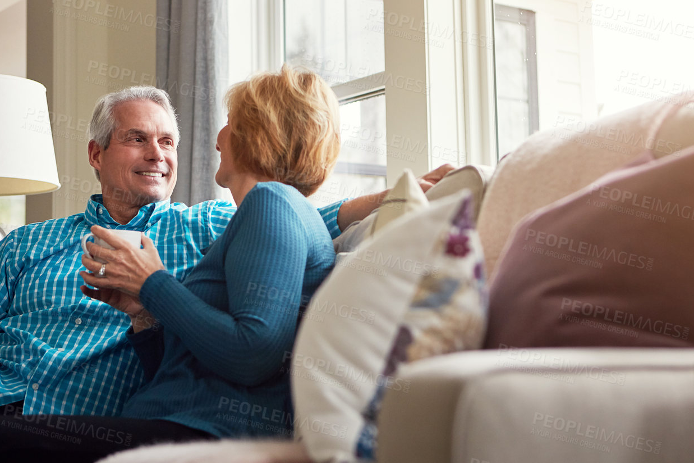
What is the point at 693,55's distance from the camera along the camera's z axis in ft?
7.03

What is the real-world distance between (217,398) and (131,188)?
1.03 metres

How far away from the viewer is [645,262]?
3.24 feet

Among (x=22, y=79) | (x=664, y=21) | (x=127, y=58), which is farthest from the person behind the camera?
(x=127, y=58)

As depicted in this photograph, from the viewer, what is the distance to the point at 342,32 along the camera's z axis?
311 cm

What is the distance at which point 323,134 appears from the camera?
181 cm

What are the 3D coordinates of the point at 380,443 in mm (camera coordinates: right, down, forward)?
(30, 190, 798)

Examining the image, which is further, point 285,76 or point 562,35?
point 562,35

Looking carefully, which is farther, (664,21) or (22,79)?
(22,79)

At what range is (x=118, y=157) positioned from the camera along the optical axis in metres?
2.33

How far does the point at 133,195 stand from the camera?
7.60 feet

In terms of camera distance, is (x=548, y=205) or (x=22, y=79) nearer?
(x=548, y=205)

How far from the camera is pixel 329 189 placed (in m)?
3.15

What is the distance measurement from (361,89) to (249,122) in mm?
1265

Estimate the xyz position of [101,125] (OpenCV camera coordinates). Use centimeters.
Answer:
(-67, -29, 238)

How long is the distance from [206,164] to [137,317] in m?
1.43

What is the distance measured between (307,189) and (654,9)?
106cm

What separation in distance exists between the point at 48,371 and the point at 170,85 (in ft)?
5.57

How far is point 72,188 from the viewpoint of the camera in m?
3.96

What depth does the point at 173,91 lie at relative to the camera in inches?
131

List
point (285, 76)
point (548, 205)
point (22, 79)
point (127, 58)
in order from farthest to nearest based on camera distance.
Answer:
point (127, 58), point (22, 79), point (285, 76), point (548, 205)

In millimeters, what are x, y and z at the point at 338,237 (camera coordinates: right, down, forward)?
(-17, 12, 1794)

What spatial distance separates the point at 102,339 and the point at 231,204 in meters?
0.46
